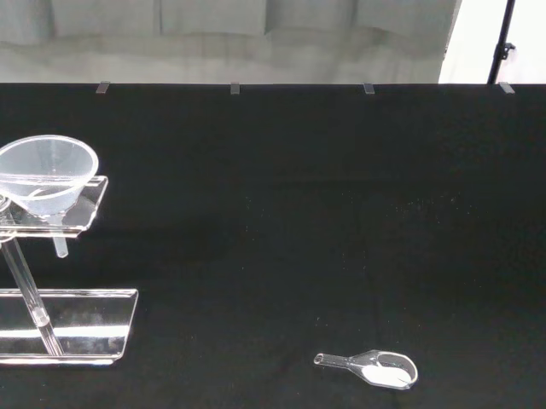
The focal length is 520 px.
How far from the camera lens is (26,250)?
26.99 inches

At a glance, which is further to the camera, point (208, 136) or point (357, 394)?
point (208, 136)

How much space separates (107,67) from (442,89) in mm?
808

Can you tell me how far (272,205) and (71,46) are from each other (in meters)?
0.803

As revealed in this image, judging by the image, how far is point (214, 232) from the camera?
2.361 ft

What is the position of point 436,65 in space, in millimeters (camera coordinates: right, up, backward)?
(405, 355, -1322)

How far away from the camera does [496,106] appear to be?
100.9 cm

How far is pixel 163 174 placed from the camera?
820mm

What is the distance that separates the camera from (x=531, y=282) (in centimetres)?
66.2

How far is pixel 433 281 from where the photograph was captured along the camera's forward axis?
65.8 cm

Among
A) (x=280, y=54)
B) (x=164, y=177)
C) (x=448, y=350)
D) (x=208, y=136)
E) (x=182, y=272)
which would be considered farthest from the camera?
(x=280, y=54)

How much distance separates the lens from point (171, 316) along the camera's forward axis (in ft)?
1.990

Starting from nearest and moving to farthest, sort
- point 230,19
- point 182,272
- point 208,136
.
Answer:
point 182,272, point 208,136, point 230,19

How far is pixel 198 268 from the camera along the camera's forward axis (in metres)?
0.666

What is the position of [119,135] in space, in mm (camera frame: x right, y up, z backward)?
(-268, 121, -902)

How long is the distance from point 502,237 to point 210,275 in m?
0.404

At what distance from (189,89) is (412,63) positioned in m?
0.599

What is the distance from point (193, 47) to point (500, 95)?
2.323ft

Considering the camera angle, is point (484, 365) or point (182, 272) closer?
point (484, 365)

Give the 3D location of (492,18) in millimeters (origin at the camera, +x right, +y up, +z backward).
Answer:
(506, 438, -1226)

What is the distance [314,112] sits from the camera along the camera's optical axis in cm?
98.2

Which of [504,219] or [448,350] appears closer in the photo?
[448,350]

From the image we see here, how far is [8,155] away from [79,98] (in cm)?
57.4
